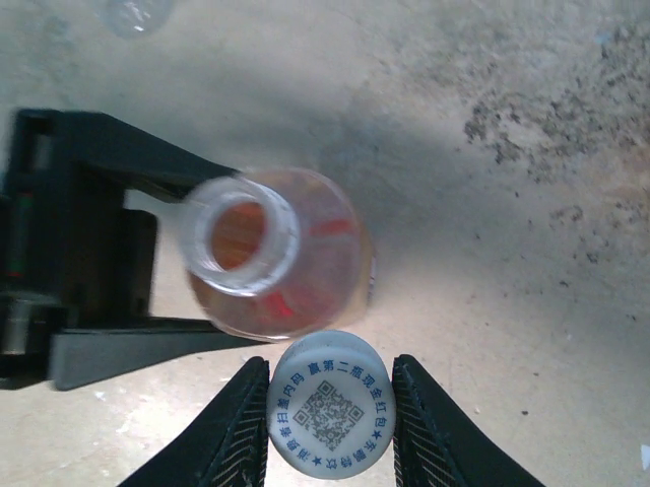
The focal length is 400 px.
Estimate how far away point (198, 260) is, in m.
0.105
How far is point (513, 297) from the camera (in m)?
0.260
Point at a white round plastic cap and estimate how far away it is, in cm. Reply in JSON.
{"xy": [330, 416], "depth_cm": 8.8}
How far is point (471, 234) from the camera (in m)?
0.272
